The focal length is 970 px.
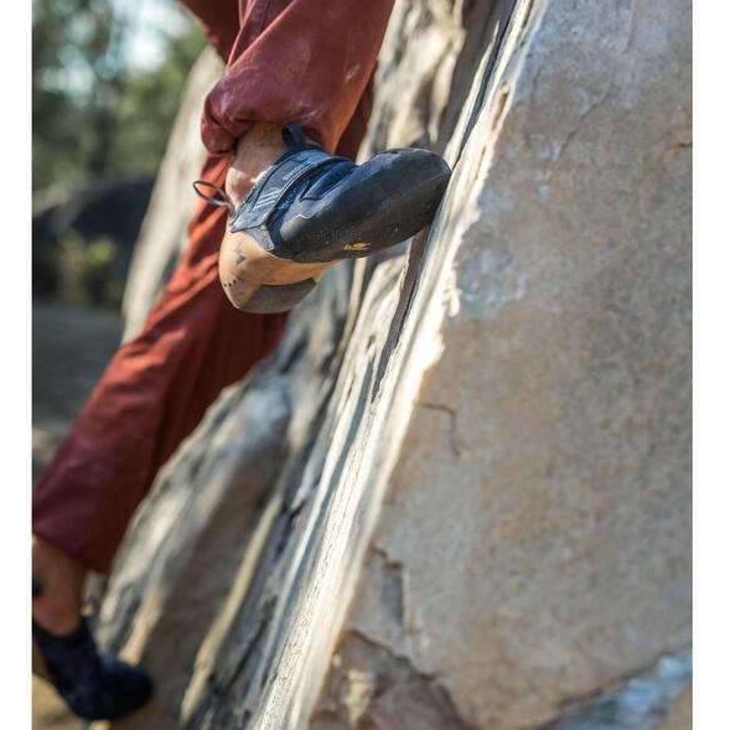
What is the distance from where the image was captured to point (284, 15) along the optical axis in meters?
1.06

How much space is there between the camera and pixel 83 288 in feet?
26.9

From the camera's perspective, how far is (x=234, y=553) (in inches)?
75.2

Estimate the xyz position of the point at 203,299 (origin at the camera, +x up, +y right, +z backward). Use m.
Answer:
(0.11, -0.28, -1.65)

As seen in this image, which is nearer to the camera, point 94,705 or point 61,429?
point 94,705

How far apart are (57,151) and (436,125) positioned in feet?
43.1

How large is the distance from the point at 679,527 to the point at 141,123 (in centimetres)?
1488

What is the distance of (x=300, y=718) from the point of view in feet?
2.84

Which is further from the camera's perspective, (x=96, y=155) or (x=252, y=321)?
(x=96, y=155)

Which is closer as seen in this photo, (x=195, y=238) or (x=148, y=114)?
(x=195, y=238)

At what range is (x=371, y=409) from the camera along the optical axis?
1.08m

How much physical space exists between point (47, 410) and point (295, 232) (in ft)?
10.7

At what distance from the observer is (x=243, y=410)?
2080mm

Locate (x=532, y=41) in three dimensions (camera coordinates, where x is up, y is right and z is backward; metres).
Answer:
(0.30, 0.16, -0.90)

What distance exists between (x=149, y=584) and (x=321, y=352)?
0.61 m

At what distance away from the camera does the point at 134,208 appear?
908 centimetres

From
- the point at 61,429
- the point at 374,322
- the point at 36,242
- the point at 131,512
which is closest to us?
the point at 374,322

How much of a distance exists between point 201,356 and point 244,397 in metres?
0.49

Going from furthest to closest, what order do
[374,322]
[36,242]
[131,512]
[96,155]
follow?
1. [96,155]
2. [36,242]
3. [131,512]
4. [374,322]

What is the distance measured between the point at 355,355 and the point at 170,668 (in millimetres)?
814

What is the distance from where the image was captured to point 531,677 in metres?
0.83

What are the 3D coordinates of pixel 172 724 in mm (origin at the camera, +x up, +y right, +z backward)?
(-660, -353, -1775)

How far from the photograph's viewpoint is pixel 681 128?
0.90 meters
